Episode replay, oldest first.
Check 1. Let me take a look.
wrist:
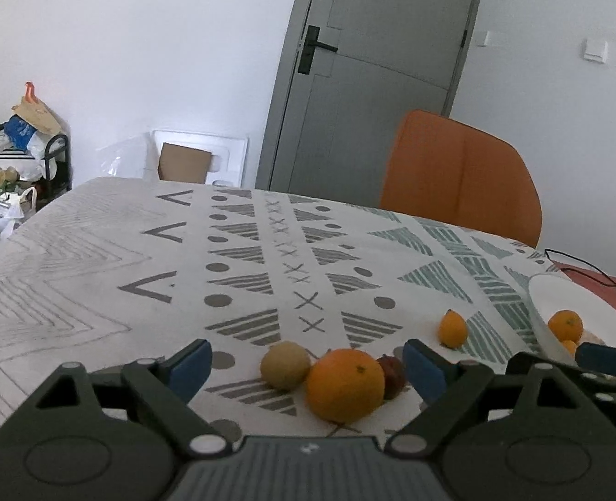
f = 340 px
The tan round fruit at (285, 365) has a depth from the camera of 17.6 centimetres.
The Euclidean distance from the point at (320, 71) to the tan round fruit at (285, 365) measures 152.7 centimetres.
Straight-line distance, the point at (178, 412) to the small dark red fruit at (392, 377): 14.7 centimetres.
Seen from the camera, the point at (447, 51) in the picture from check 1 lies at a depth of 142.2 centimetres.
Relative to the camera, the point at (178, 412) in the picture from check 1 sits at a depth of 6.8 centimetres.
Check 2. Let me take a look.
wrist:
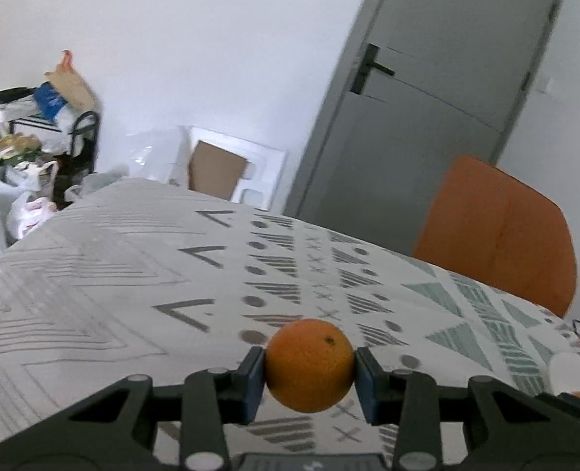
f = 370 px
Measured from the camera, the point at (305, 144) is 160.5 centimetres away.
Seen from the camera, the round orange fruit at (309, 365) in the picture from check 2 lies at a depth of 12.6 centimetres.
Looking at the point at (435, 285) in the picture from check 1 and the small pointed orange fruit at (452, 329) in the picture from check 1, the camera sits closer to the small pointed orange fruit at (452, 329) in the picture from check 1.
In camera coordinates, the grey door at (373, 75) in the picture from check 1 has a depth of 145.6 centimetres.
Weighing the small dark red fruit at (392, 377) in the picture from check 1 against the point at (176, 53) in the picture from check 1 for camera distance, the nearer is the small dark red fruit at (392, 377) in the picture from check 1.
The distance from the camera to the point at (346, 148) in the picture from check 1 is 161.9 centimetres.
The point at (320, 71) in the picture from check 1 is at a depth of 142.0 centimetres.
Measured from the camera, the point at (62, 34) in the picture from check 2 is 135.4 centimetres away.
